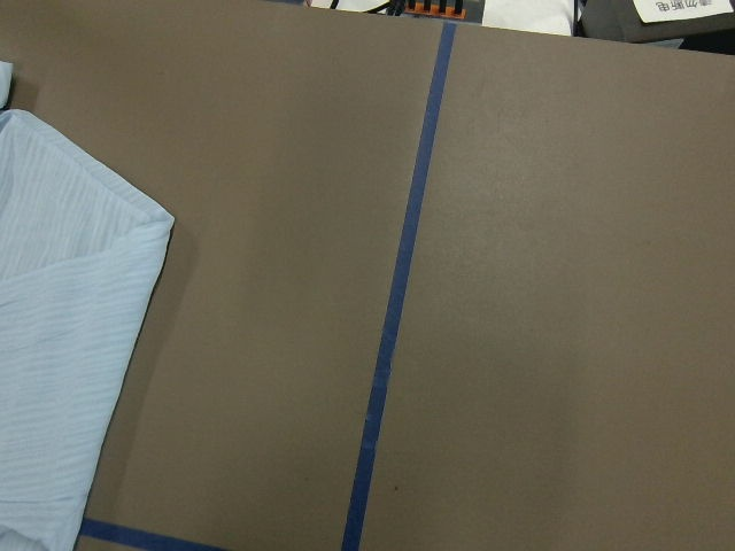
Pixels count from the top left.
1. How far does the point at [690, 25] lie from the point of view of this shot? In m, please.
0.449 m.
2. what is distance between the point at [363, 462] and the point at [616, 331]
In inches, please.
7.1 in.
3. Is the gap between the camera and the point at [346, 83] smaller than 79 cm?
Yep.
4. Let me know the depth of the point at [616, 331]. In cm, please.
34.2 cm.
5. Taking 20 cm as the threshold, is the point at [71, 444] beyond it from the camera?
Yep.
